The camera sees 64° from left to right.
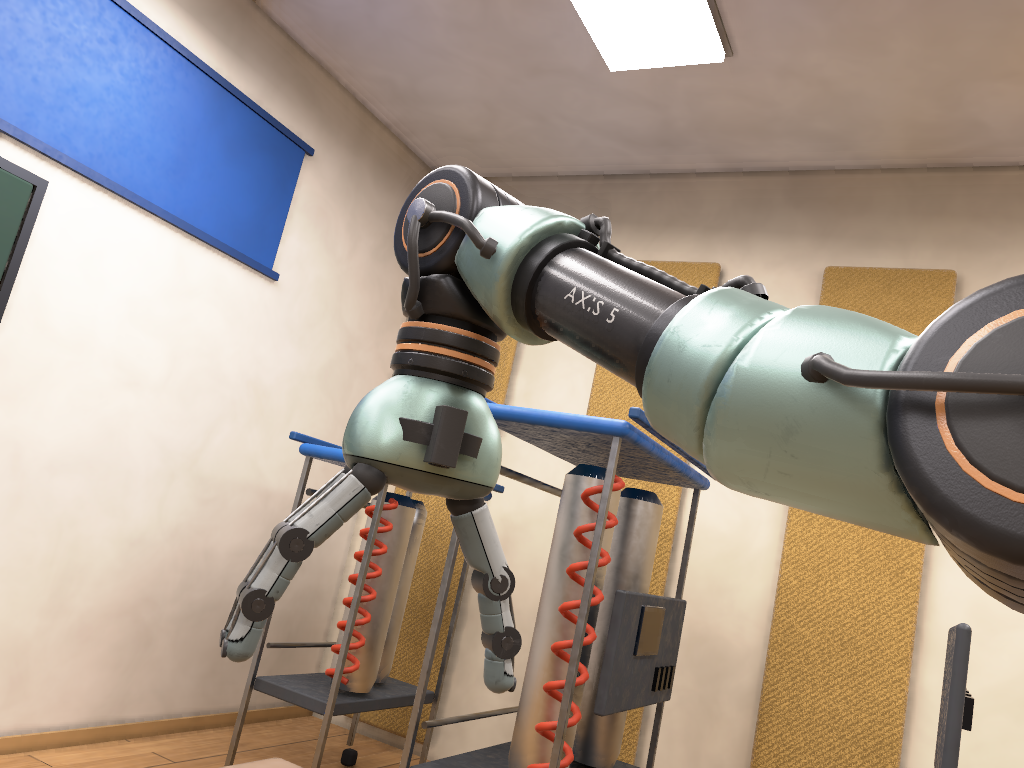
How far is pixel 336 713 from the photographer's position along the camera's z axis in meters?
3.570

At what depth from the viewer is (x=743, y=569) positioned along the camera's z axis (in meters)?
4.296

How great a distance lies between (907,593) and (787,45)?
8.465 feet

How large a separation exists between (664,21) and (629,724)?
3.409m

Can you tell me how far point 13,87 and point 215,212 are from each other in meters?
1.071

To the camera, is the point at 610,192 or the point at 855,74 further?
the point at 610,192

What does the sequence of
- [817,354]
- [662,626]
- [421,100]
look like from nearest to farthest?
[817,354] → [662,626] → [421,100]

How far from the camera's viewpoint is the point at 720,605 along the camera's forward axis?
429.9 centimetres

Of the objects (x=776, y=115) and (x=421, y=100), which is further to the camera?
(x=421, y=100)

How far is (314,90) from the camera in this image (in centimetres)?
471.4

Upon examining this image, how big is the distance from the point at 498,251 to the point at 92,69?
12.449ft

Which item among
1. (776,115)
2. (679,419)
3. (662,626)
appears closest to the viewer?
(679,419)

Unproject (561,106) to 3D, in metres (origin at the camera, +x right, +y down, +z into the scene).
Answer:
(0.276, -1.550, 4.621)

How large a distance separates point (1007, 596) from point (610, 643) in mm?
2672

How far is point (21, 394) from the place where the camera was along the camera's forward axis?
3411 mm

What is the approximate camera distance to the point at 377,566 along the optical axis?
12.330ft

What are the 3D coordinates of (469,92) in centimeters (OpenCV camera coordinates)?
(-24.1, -165.1, 468.5)

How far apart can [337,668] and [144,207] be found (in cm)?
224.8

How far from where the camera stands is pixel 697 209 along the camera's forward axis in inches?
195.20

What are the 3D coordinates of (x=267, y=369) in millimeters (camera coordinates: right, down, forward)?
(-1362, -81, 4609)

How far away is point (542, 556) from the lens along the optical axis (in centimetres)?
480.2

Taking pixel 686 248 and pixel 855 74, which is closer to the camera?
pixel 855 74

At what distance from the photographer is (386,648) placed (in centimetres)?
409.7
